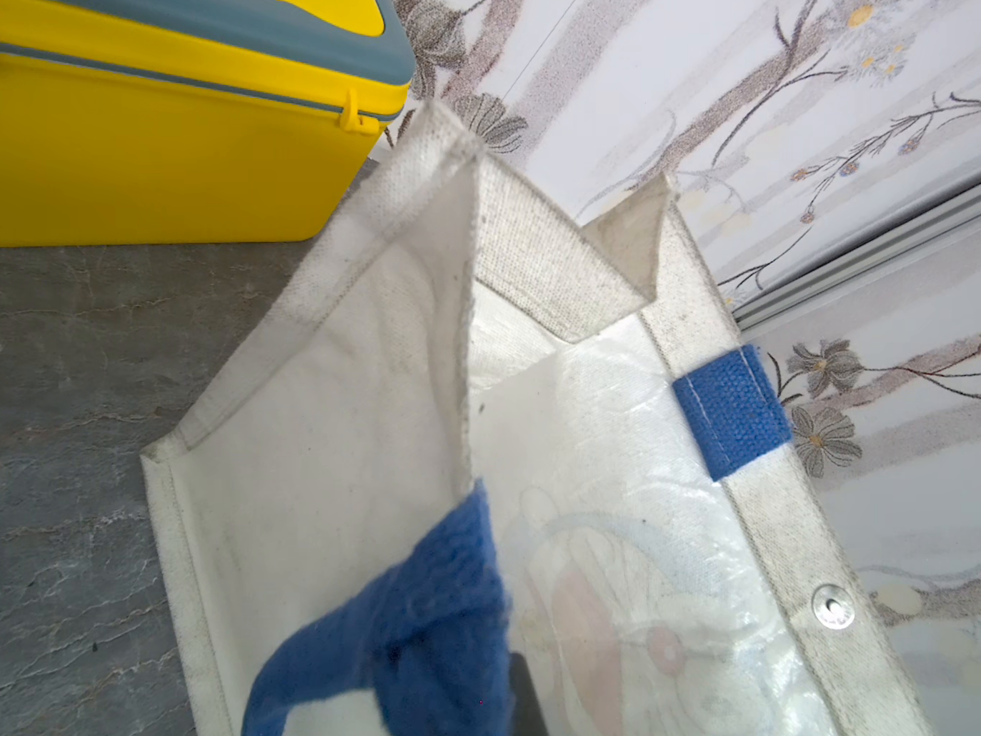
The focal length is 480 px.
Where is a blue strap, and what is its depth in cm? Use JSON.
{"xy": [726, 397], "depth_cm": 19.2}
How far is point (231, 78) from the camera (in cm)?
19.1
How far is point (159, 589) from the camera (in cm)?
21.6
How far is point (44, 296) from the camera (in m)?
0.222
